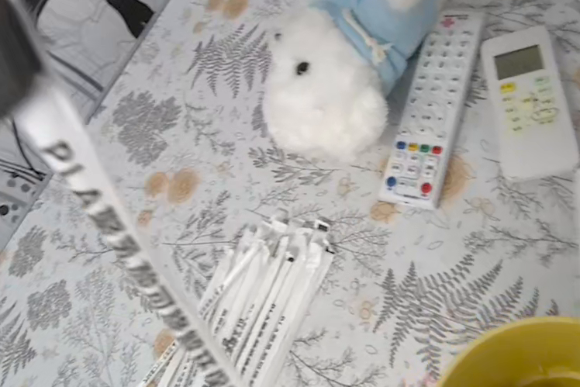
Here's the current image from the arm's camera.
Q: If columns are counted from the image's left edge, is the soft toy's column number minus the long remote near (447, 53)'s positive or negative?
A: negative
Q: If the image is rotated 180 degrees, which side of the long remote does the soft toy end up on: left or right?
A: right
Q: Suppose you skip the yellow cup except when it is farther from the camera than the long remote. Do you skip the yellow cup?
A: yes
